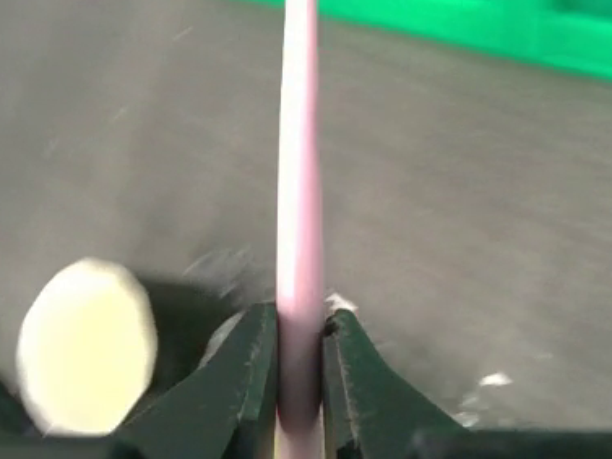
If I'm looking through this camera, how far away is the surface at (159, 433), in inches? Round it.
~3in
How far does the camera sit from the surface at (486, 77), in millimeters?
~385mm
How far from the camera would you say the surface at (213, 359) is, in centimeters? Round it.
~11cm
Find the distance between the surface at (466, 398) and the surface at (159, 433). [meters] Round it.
~0.31m
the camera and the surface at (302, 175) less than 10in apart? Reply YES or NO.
YES
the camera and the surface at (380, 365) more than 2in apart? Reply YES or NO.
YES
